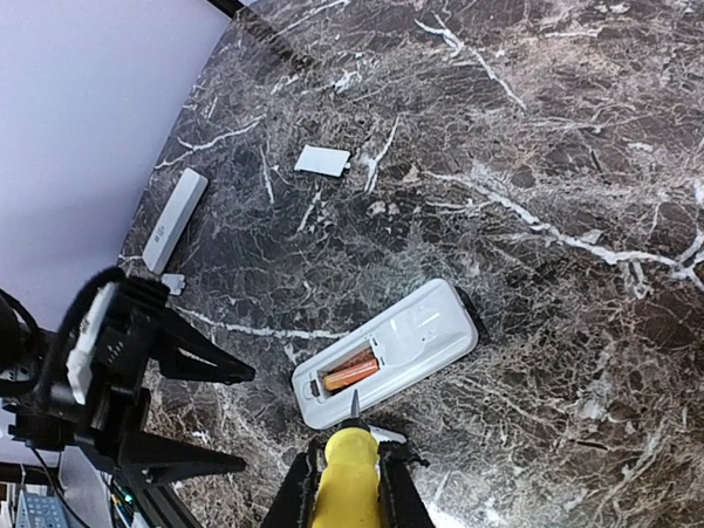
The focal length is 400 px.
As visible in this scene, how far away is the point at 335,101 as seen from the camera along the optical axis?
37.0 cm

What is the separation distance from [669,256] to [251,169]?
15.31 inches

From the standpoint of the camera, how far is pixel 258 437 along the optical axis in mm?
302

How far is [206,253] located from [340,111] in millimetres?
209

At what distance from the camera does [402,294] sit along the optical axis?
265 millimetres

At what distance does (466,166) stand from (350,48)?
8.53 inches

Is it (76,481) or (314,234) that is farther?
(76,481)

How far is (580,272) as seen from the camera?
20.1 cm

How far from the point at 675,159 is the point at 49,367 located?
1.290 feet

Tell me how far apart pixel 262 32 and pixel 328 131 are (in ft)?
1.01

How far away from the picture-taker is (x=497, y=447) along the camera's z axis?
0.651ft

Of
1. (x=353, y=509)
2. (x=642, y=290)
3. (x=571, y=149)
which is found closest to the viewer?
(x=353, y=509)

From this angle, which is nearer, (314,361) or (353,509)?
(353,509)

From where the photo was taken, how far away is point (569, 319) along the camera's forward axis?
7.76 inches

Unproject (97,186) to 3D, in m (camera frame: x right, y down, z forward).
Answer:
(-0.427, -0.131, 0.575)

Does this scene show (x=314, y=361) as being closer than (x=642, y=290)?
No

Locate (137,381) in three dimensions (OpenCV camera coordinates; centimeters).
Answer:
(-12.6, 6.9, 20.6)

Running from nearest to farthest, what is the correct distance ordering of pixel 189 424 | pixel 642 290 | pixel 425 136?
pixel 642 290 < pixel 425 136 < pixel 189 424

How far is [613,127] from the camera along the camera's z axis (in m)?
0.21

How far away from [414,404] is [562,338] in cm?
9.8

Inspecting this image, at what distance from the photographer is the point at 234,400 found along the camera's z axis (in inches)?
13.02

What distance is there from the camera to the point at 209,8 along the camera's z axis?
655 millimetres

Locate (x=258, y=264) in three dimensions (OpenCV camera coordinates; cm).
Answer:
(-8.6, 0.0, 36.4)
